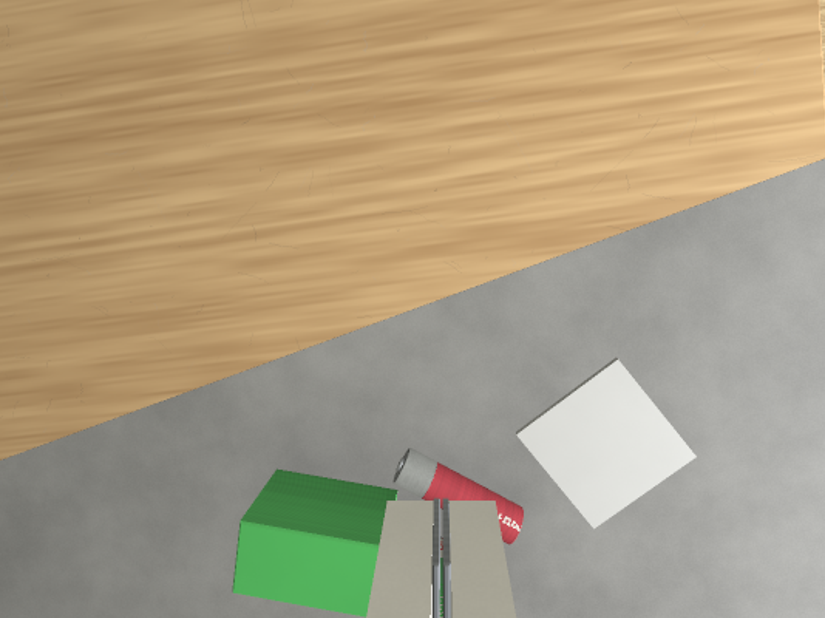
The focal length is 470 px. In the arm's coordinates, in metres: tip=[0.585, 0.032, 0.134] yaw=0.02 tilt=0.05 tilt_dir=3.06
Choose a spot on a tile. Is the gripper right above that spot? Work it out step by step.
Tile: pixel (604, 444)
Spot straight below the gripper: (452, 386)
Gap right in the image ≈ 0.077 m
Gap up in the image ≈ -0.027 m
Image right, in the arm's axes = (cos(yaw), sin(yaw)) = (cos(0.02), sin(0.02)) = (1.000, 0.020)
Image up, in the arm's axes = (-sin(yaw), cos(yaw)) = (-0.020, 1.000)
Move = gap right · image right + gap up · image up = 0.077 · (1.000, 0.020) + (-0.027) · (-0.020, 1.000) = (0.078, -0.025) m
Goal = tip + move = (0.585, 0.032) + (0.078, -0.025) = (0.663, 0.007) m
Distance to move = √(0.078² + (-0.025)²) = 0.082 m
Lined up (within 0.02 m)? 0.082 ≥ 0.02, so no
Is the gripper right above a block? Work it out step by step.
Block: pixel (311, 543)
Spot straight below the gripper: (452, 386)
Gap right in the image ≈ -0.061 m
Gap up in the image ≈ -0.056 m
Image right, in the arm's axes = (cos(yaw), sin(yaw)) = (cos(0.02), sin(0.02)) = (1.000, 0.020)
Image up, in the arm's axes = (-sin(yaw), cos(yaw)) = (-0.020, 1.000)
Move = gap right · image right + gap up · image up = -0.061 · (1.000, 0.020) + (-0.056) · (-0.020, 1.000) = (-0.060, -0.057) m
Goal = tip + move = (0.585, 0.032) + (-0.060, -0.057) = (0.525, -0.025) m
Distance to move = √((-0.060)² + (-0.057)²) = 0.083 m
Lined up (within 0.02 m)? 0.083 ≥ 0.02, so no
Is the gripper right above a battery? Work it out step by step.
Battery: pixel (456, 487)
Spot straight below the gripper: (452, 386)
Gap right in the image ≈ 0.002 m
Gap up in the image ≈ -0.045 m
Image right, in the arm's axes = (cos(yaw), sin(yaw)) = (cos(0.02), sin(0.02)) = (1.000, 0.020)
Image up, in the arm's axes = (-sin(yaw), cos(yaw)) = (-0.020, 1.000)
Move = gap right · image right + gap up · image up = 0.002 · (1.000, 0.020) + (-0.045) · (-0.020, 1.000) = (0.003, -0.045) m
Goal = tip + move = (0.585, 0.032) + (0.003, -0.045) = (0.588, -0.013) m
Distance to move = √(0.003² + (-0.045)²) = 0.045 m
Lined up (within 0.02 m)? 0.045 ≥ 0.02, so no
